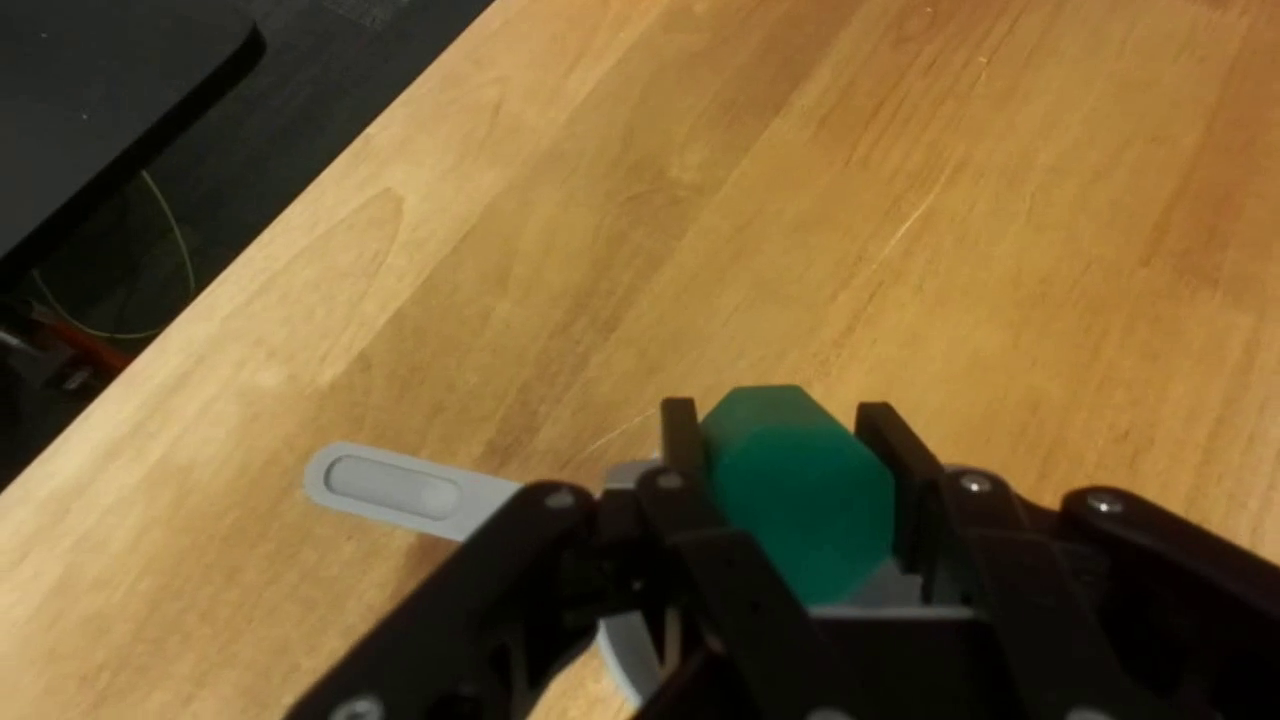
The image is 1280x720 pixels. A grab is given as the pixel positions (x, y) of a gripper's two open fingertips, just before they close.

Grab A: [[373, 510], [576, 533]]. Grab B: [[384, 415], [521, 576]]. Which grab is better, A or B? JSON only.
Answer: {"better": "B", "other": "finger_hits_object"}

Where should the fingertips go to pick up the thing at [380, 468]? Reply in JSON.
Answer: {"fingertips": [[403, 576], [452, 447]]}

